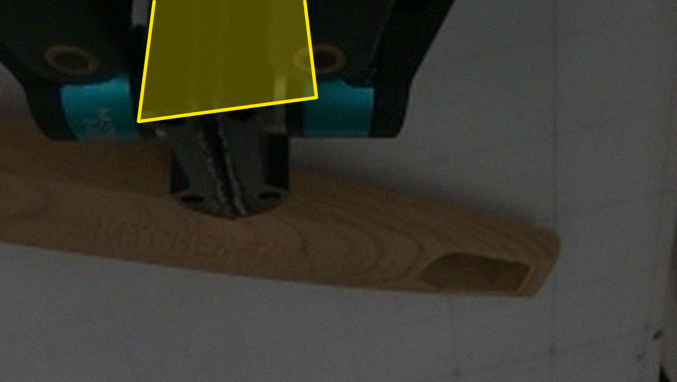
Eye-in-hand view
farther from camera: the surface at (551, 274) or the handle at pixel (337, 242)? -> surface at (551, 274)
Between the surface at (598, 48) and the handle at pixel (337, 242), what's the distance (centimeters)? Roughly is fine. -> 6
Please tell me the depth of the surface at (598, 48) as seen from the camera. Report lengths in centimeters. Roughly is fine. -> 12
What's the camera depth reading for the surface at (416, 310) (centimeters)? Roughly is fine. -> 15
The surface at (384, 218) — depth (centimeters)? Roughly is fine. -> 12
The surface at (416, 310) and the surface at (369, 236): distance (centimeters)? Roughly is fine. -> 4
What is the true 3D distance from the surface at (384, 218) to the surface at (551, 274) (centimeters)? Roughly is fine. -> 5
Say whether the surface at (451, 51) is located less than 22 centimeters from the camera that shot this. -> Yes.
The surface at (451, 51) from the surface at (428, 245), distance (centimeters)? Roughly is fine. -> 4
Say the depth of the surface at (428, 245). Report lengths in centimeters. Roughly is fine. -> 12
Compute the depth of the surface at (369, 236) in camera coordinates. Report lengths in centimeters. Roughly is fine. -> 11
